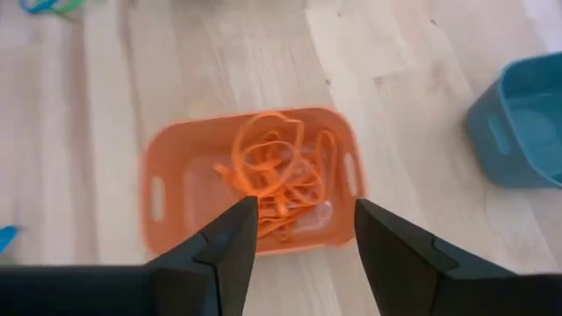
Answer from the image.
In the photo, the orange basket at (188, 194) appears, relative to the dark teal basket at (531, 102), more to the left.
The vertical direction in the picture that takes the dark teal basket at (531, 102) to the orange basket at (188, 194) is down.
